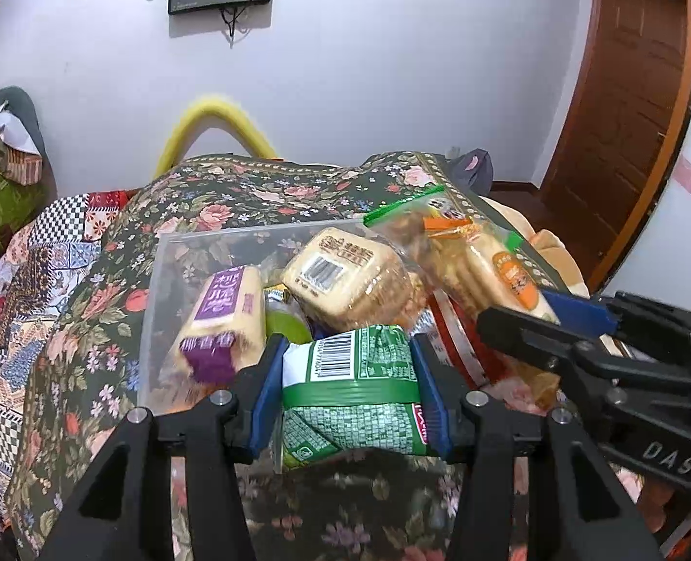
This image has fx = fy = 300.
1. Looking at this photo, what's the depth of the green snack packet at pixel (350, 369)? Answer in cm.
Its depth is about 9.9 centimetres.
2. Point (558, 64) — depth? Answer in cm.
Close to 113.3 centimetres.
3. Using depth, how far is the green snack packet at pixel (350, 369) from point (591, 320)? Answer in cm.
About 11.7 centimetres apart.
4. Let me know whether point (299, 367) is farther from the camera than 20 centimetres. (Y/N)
N
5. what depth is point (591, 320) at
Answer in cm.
Estimated at 10.7 centimetres.
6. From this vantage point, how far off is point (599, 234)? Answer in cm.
It's roughly 131.0 centimetres from the lens.
